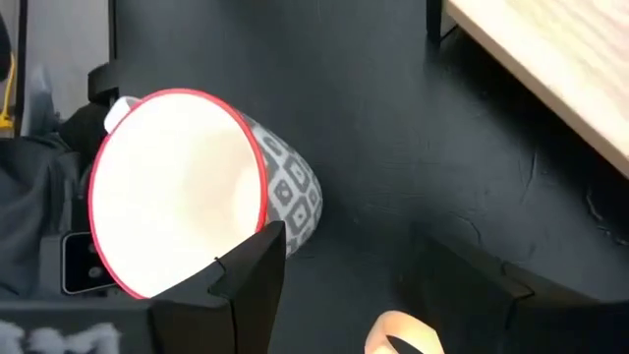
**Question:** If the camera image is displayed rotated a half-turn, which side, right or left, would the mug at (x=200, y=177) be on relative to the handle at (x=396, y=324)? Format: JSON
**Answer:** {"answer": "right"}

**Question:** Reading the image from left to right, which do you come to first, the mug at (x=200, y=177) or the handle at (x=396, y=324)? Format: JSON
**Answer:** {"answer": "the mug"}

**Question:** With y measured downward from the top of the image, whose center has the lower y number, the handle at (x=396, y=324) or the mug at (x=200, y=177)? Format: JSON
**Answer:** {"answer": "the mug"}

